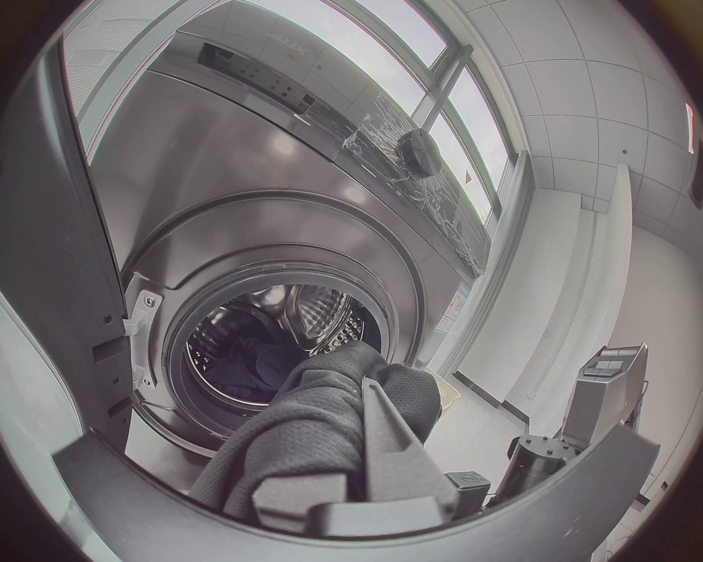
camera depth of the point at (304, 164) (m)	0.15
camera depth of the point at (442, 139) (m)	1.12
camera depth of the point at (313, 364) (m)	0.08
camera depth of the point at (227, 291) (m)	0.16
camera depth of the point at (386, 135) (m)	0.17
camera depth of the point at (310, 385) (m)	0.07
